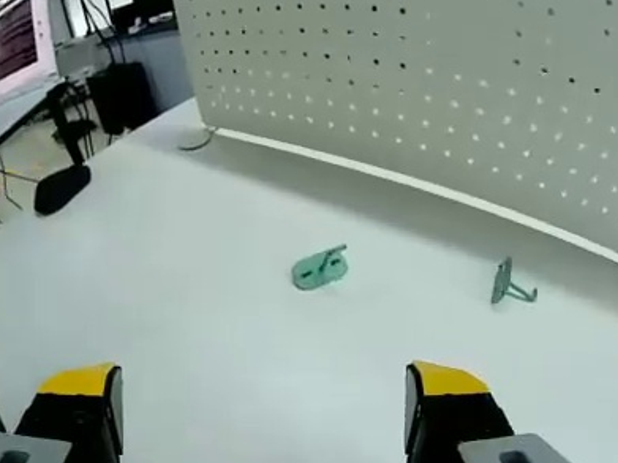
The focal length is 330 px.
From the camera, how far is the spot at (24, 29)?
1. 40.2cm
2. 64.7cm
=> 1
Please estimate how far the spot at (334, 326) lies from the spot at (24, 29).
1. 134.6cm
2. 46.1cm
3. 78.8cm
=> 3
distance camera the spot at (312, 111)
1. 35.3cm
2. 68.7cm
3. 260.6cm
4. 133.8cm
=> 1
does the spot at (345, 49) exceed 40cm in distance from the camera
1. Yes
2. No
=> 2
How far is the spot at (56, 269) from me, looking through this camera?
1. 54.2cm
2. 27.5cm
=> 2
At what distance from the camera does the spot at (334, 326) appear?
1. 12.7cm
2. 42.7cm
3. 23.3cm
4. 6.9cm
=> 3
